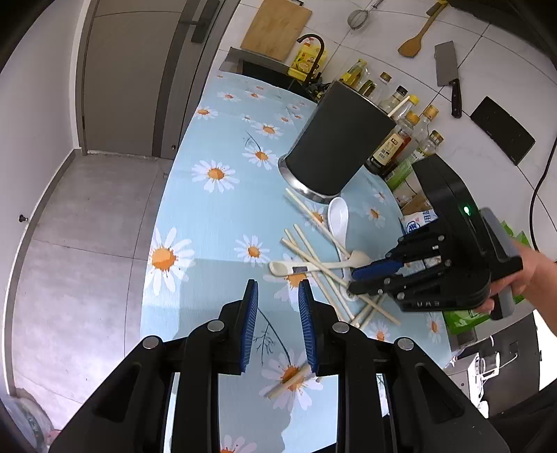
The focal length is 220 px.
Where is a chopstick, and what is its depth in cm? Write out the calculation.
Location: (304, 208)
Endpoints: (285, 188), (349, 256)
Size in the image = sqrt((349 - 285)^2 + (256 - 188)^2) = 93 px
Physical size: about 12.7 cm
Distance from the camera = focal length * physical size / size in the image = 220 * 12.7 / 93 = 30.0 cm
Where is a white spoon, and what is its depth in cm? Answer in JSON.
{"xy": [337, 214], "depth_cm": 29.5}
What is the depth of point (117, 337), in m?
0.692
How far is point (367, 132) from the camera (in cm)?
23.5
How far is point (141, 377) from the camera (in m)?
0.046
